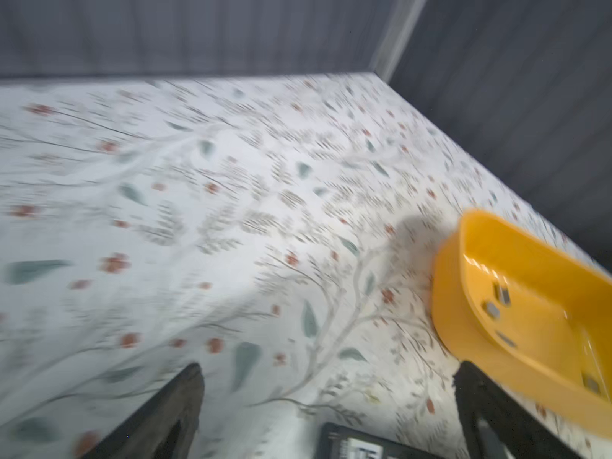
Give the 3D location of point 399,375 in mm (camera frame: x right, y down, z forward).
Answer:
(81, 119, 217)

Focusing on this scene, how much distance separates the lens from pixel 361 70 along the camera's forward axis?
64.5 centimetres

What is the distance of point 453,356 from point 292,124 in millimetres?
349

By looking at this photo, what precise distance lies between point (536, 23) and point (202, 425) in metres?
0.71

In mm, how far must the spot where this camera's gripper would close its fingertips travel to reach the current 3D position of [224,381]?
124

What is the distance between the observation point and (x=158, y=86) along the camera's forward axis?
0.36m

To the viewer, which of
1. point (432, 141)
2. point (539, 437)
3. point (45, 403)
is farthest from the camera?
point (432, 141)

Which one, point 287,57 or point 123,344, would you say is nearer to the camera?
point 123,344

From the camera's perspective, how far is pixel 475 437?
0.255 ft

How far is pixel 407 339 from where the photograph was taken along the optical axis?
0.24 meters

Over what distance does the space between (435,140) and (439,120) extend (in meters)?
0.13

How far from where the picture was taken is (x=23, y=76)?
327 millimetres

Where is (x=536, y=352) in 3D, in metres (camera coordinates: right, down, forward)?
(0.255, 0.127, 0.262)

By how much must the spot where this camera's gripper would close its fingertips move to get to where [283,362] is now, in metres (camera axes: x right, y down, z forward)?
(-0.024, 0.046, 0.109)

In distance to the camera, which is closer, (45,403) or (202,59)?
(45,403)

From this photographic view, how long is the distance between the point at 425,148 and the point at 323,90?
22.0 centimetres

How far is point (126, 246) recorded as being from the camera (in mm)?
227

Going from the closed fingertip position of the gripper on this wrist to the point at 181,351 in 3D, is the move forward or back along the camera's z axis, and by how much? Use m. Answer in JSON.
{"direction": "forward", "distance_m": 0.099}

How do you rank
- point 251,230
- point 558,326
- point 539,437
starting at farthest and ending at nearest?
point 558,326 > point 251,230 > point 539,437

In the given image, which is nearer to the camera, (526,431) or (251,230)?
(526,431)

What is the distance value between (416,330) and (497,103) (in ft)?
1.68

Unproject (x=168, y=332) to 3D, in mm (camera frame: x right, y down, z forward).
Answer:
(-99, 70, 198)

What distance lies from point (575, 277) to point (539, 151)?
308 mm

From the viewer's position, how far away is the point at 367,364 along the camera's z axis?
216mm

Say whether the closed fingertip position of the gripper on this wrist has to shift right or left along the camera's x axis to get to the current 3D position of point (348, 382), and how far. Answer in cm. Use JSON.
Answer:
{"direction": "right", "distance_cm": 2.7}

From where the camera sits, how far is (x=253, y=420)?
17.9 cm

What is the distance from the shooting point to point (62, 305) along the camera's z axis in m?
0.19
